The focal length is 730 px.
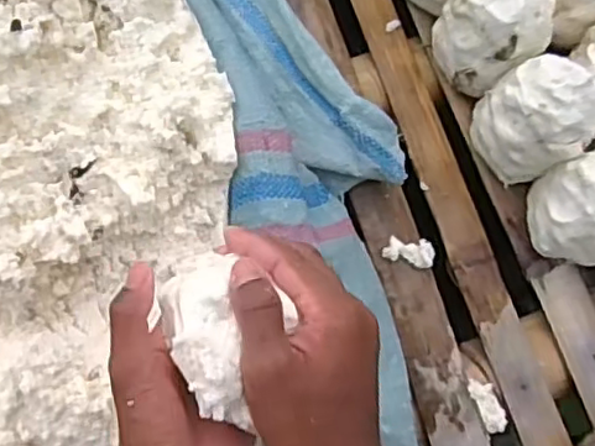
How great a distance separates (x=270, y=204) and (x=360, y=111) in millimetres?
108

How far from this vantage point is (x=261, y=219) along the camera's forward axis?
56.9cm

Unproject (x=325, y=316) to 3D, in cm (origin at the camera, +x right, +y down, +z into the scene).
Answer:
(1.2, 4.6, 38.9)

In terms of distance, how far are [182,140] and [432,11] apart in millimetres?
277

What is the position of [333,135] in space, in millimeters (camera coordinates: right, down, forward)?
(28, -75, 613)

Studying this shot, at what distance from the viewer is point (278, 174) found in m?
0.574

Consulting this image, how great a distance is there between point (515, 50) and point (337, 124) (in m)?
0.158

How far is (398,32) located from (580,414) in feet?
1.185

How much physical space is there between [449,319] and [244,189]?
212mm

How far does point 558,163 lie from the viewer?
2.058ft

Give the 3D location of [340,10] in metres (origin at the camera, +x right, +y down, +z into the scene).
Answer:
(0.040, -0.205, 0.689)

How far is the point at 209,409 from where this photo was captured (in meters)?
0.372

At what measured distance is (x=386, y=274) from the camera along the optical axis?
0.645 m

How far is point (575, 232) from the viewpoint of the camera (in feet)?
2.024

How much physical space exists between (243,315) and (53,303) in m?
0.272

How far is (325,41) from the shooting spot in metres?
0.672

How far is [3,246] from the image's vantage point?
0.550 m

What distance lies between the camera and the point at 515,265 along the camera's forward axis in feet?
2.206
